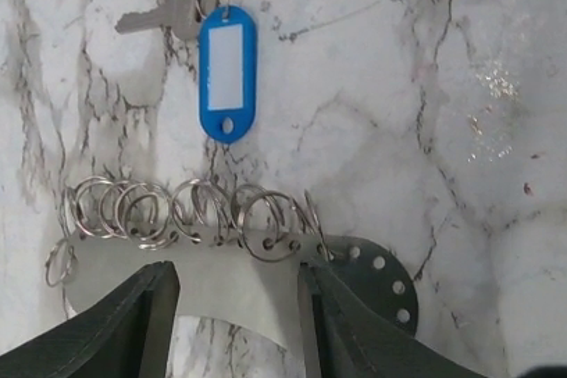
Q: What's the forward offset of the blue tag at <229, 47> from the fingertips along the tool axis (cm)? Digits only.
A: 8.8
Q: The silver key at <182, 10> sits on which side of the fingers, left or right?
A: left
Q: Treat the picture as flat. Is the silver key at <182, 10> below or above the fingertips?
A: Above
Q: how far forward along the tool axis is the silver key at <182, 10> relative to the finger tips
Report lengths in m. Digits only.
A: 0.112
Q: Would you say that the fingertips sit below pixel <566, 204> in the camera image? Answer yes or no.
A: Yes
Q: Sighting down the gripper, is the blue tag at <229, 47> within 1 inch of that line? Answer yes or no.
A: Yes
